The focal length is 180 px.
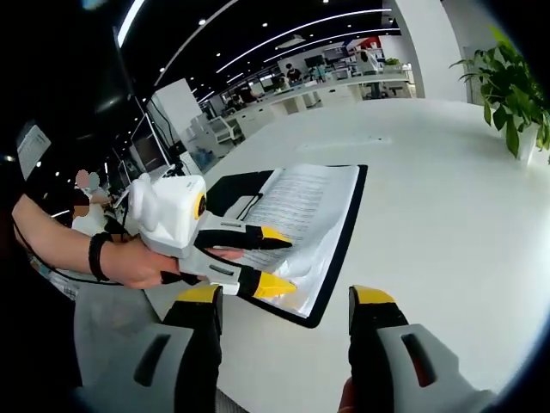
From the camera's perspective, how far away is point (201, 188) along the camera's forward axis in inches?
6.36

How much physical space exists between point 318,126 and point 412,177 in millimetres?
481

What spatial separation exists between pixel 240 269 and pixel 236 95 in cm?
559.8

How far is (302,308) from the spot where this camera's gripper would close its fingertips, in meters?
0.07

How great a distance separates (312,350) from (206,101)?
594.4 cm

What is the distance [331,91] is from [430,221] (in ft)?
7.58

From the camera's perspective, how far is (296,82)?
4.41 meters

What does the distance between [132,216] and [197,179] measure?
2.90 inches

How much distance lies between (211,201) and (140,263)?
361 millimetres

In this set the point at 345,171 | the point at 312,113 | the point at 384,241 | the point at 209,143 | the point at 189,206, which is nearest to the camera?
the point at 189,206

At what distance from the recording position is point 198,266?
165 millimetres

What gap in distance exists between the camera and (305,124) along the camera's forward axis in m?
0.74

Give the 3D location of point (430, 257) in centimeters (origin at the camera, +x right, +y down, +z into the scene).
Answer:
(17.8, 5.7, 15.9)

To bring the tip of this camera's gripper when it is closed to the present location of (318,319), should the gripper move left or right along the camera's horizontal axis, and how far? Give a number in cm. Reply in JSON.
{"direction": "right", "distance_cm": 3.6}

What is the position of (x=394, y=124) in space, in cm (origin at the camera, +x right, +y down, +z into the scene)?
(36.1, -27.6, 45.2)

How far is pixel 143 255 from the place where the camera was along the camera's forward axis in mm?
154

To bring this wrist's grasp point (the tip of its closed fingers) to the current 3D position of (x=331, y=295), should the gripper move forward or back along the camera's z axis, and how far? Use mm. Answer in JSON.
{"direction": "forward", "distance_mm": 61}

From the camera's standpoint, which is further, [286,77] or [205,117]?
[286,77]

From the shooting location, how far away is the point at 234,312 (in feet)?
0.70

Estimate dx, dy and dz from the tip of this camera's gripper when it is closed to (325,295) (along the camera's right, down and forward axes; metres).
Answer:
(0.046, 0.036, 0.063)

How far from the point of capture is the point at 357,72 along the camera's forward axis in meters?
3.21

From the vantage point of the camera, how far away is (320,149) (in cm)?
48.4

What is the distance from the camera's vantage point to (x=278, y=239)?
0.24 metres

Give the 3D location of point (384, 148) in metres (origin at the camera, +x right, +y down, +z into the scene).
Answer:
(0.246, -0.149, 0.368)

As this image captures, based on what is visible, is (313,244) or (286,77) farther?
(286,77)

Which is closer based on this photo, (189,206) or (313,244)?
(189,206)

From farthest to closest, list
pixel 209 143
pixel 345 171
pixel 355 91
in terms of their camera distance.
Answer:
pixel 209 143 > pixel 355 91 > pixel 345 171
